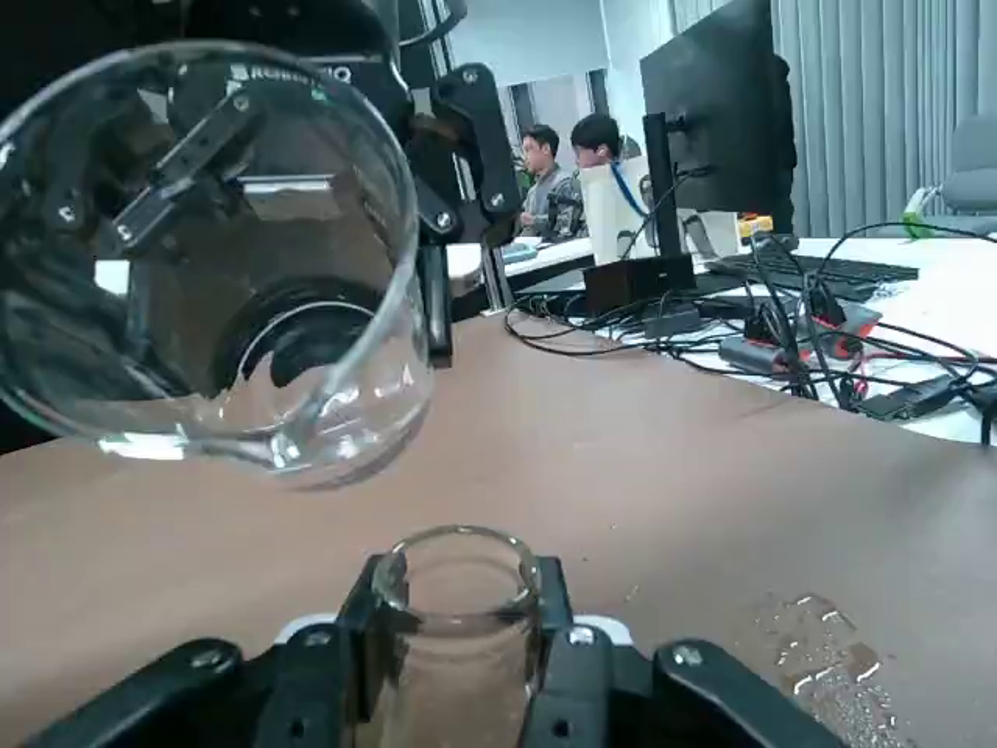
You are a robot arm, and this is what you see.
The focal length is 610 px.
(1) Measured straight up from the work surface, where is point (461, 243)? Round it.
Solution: Its height is 0.24 m.
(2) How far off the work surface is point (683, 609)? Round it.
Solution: It's 0.00 m up.
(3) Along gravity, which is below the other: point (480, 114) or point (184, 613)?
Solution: It's point (184, 613).
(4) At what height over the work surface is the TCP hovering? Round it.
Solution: I'd estimate 0.16 m.
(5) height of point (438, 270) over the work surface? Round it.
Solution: It's 0.23 m up.
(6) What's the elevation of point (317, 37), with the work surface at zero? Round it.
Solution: Its height is 0.33 m.
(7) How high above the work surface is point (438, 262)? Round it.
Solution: Its height is 0.23 m.
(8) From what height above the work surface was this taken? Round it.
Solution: The camera is at 0.26 m.
